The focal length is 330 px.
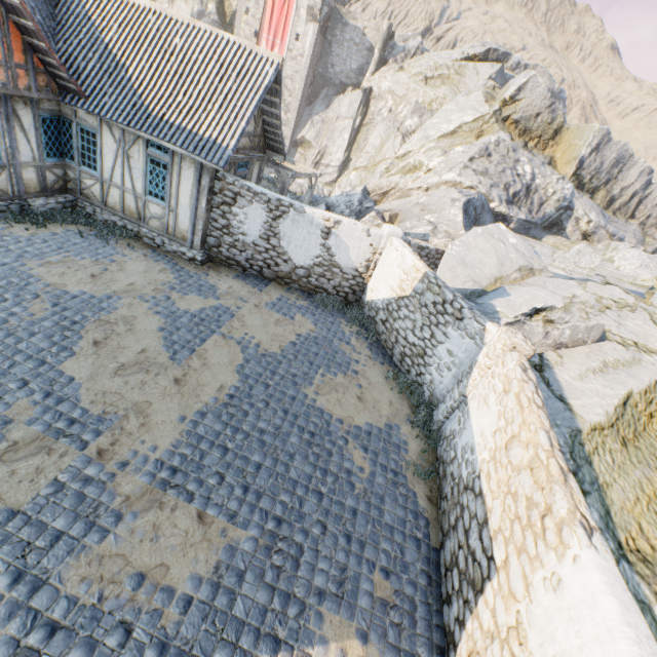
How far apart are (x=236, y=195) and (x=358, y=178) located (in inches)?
952

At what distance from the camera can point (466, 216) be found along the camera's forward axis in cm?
1617

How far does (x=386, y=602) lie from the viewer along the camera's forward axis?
204 inches

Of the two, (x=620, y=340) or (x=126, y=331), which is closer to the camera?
(x=126, y=331)

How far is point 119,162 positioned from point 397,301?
32.6 ft

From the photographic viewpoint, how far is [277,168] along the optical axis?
13.9 metres

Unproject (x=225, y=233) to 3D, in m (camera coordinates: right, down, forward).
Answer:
(-3.52, -3.24, 11.21)

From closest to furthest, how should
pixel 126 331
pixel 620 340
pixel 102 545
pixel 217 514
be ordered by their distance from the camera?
pixel 102 545 < pixel 217 514 < pixel 126 331 < pixel 620 340

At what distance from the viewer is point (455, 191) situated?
16203 mm

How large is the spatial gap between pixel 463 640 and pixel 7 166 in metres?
15.1

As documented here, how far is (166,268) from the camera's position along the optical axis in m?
10.5

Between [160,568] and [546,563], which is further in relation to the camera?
[160,568]

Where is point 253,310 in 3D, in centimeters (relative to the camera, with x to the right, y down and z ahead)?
(-237, -56, 1031)

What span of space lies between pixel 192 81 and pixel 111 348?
26.6 feet

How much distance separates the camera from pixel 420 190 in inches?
737

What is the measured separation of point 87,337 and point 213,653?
20.9ft

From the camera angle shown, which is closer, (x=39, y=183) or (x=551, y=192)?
(x=39, y=183)

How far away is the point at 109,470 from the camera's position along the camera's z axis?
5340 mm

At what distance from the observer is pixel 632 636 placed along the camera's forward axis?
9.64ft

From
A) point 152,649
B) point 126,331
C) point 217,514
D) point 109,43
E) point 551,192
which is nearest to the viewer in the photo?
point 152,649

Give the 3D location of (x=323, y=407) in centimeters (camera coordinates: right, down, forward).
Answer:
(-11, 193, 806)

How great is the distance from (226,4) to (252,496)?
51043mm

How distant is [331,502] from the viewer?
6.18 metres
